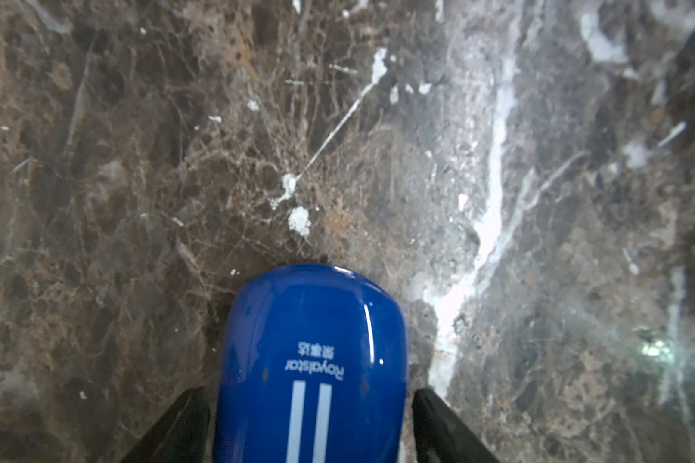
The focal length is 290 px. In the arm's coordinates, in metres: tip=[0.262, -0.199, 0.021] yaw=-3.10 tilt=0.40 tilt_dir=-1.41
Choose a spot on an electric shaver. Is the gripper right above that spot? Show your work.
Electric shaver: pixel (310, 338)
Spot straight below the gripper: (309, 401)
Gap right in the picture: about 0.001 m
Gap up in the picture: about 0.028 m
Picture right, in the arm's axes = (cos(yaw), sin(yaw)) = (cos(-3.10), sin(-3.10)) = (-0.999, -0.042)
Picture up, in the arm's axes = (-sin(yaw), cos(yaw)) = (0.042, -0.999)
Move = gap right * picture right + gap up * picture up = 0.001 * (-0.999, -0.042) + 0.028 * (0.042, -0.999) = (0.000, -0.028) m
New position = tip + move = (0.262, -0.199) + (0.000, -0.028) = (0.262, -0.227) m
Distance to move = sqrt(0.000^2 + (-0.028)^2) = 0.028 m
Lined up (within 0.02 m)? 0.028 >= 0.02, so no
